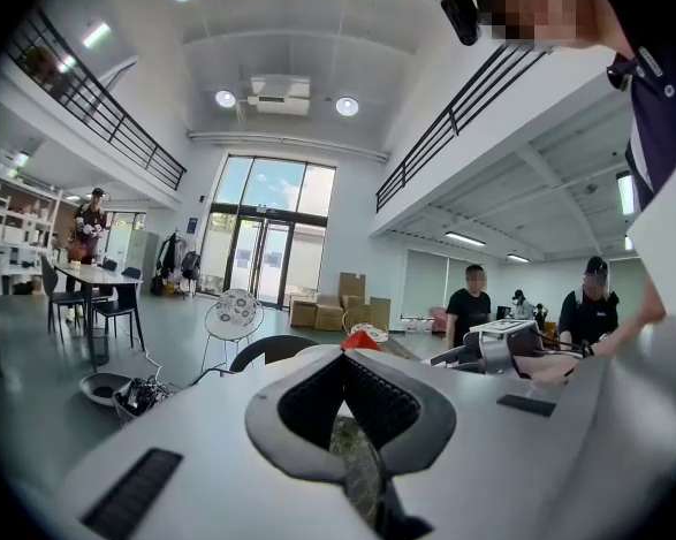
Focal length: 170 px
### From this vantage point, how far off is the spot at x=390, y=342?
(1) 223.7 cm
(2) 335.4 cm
2

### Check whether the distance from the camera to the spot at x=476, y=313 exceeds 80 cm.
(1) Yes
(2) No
1

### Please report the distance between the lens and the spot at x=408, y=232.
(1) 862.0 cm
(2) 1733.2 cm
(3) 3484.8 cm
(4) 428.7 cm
4

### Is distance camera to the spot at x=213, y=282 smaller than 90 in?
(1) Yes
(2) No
2

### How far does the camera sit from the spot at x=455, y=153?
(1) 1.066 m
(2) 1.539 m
2

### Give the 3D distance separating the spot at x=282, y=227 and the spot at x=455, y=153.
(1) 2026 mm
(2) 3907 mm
2

